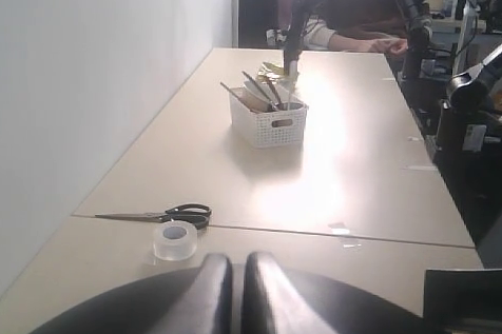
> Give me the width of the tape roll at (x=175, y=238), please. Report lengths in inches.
Close to 2.4 in.
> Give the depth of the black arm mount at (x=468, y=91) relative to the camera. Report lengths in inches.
I'd estimate 35.5 in.
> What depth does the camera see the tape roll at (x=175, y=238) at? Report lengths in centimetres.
I'd estimate 77.4 cm.
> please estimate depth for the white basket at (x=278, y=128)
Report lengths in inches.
The depth is 41.1 in.
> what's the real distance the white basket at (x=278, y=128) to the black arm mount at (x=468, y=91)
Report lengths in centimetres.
I'd say 35.2 cm.
